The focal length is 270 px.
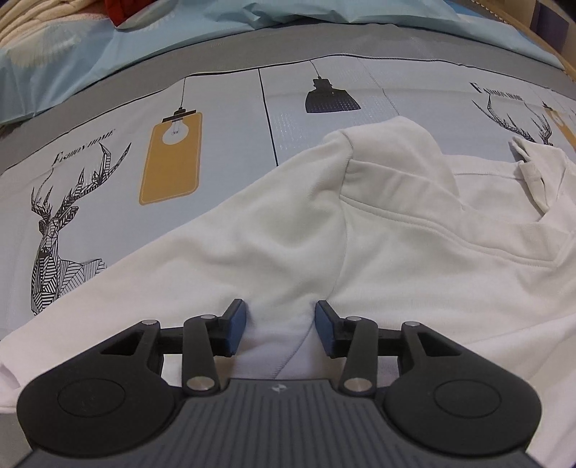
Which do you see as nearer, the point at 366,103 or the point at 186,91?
the point at 366,103

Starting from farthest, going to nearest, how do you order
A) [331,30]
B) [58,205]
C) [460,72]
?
1. [331,30]
2. [460,72]
3. [58,205]

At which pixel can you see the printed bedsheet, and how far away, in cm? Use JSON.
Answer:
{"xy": [230, 119], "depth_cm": 25.5}

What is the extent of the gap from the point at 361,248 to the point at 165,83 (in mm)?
352

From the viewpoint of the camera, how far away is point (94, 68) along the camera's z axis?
14.52 inches

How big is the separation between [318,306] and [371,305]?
1.42 inches

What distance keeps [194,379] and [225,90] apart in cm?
31.3

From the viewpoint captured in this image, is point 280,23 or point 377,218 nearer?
point 377,218

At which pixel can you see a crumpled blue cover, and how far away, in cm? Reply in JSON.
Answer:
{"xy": [90, 61], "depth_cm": 36.5}

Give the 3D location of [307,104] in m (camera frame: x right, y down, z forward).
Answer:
(0.026, -0.145, 0.257)

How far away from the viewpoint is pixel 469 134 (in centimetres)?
22.7

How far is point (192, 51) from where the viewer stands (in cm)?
35.6

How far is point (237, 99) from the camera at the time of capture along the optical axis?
0.271 metres

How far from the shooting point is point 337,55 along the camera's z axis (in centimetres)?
30.6

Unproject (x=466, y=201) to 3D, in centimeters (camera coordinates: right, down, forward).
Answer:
(16.1, -3.5, 19.2)

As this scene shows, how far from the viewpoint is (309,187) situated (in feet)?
0.531

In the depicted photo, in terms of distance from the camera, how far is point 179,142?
0.813 feet

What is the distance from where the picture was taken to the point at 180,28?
370 millimetres

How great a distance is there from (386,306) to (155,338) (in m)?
0.125
